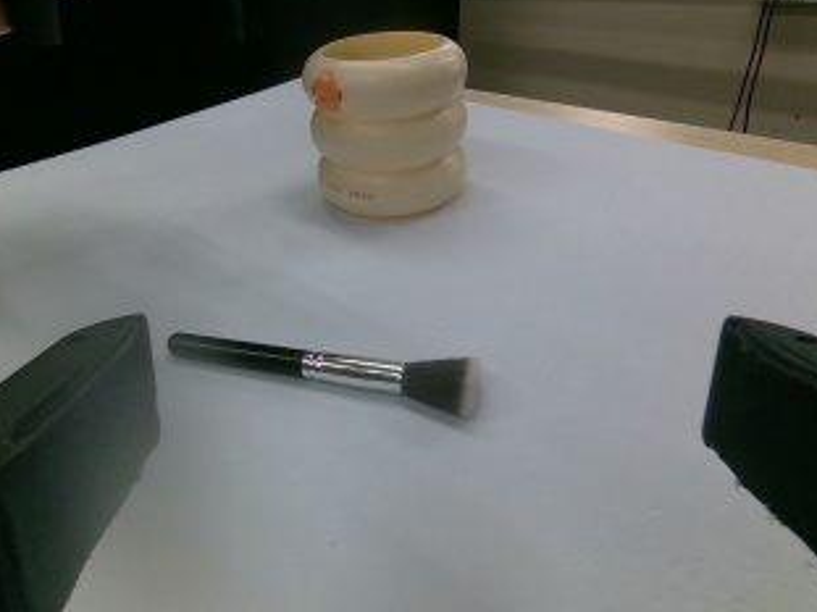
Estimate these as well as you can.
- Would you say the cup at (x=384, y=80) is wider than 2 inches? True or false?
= True.
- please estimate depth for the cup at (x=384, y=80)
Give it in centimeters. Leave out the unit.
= 31.9
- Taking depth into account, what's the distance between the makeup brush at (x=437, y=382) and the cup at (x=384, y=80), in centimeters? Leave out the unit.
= 18.1
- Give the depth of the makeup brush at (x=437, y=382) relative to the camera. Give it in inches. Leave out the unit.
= 9.0
